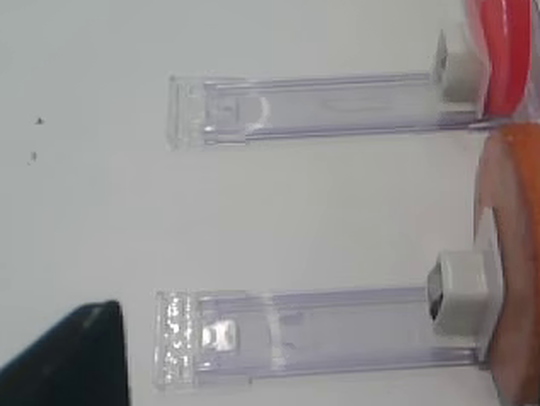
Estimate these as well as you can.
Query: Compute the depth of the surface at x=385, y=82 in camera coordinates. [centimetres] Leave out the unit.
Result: 40.5
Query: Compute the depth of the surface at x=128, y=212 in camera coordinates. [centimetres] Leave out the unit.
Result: 38.3
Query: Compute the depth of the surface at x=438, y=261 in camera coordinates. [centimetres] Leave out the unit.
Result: 30.3
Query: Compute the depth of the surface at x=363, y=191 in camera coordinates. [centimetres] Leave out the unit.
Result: 37.6
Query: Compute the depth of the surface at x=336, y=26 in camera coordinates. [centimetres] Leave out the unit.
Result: 43.3
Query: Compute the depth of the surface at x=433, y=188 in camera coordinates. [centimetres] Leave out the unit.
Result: 37.2
